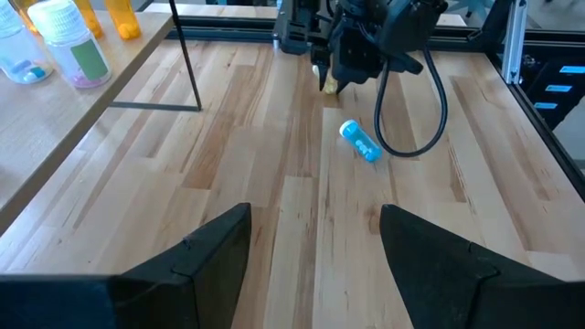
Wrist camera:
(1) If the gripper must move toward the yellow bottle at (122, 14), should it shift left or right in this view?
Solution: Left
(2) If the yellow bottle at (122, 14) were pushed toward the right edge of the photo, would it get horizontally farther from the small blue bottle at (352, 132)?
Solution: No
